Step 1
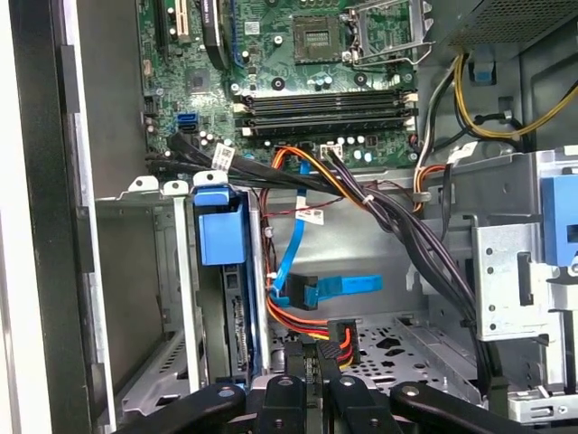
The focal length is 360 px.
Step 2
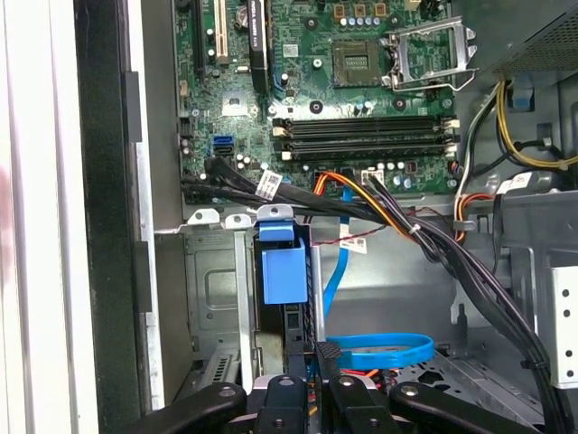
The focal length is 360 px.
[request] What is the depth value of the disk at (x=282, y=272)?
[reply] 172 mm.
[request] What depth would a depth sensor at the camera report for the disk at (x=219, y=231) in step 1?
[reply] 183 mm.
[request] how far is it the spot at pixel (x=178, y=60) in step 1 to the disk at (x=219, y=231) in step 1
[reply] 207 mm.
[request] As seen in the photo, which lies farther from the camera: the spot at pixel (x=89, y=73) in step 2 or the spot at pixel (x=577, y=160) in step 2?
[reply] The spot at pixel (x=577, y=160) in step 2.
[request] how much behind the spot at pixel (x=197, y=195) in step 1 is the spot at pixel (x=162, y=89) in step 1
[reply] 137 mm.
